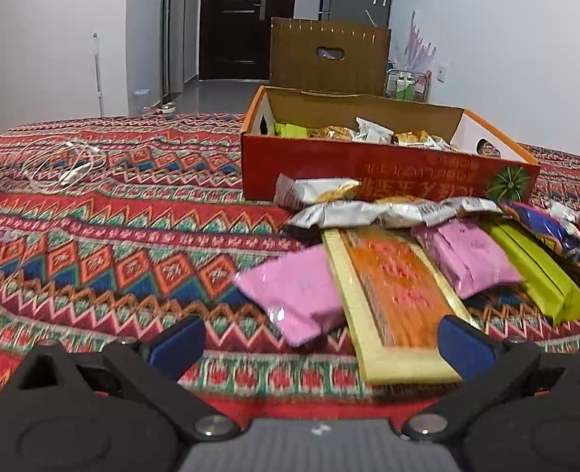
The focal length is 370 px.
- the open red cardboard box at pixel (374,166) or the long orange-and-yellow pack at pixel (394,298) farther away: the open red cardboard box
- estimated depth of the green pack at pixel (541,275): 24.8 cm
- the spot at (199,6) camera distance: 378.8 cm
- Distance (the long orange-and-yellow pack at pixel (394,298), the open red cardboard box at pixel (374,166)): 16.0 cm
- closer to camera (the spot at (518,88) vs the spot at (512,350)): the spot at (512,350)
- distance from camera to the spot at (328,360): 20.9 cm
- the spot at (151,48) distance from viewpoint: 270.5 cm
- depth of the spot at (369,187): 35.1 cm
